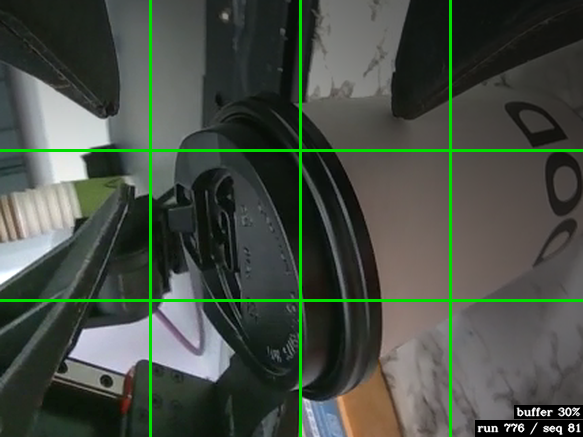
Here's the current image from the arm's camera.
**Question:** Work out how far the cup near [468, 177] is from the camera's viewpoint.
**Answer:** 147 mm

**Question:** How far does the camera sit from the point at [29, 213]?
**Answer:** 753 mm

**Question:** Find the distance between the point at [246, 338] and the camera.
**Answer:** 164 mm

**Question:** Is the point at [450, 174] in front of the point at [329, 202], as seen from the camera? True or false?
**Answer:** False

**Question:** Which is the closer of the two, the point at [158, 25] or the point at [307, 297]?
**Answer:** The point at [307, 297]

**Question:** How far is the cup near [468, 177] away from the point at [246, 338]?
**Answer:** 79 mm

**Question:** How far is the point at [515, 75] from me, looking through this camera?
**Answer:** 199 mm

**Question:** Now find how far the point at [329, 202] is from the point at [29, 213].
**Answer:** 744 mm

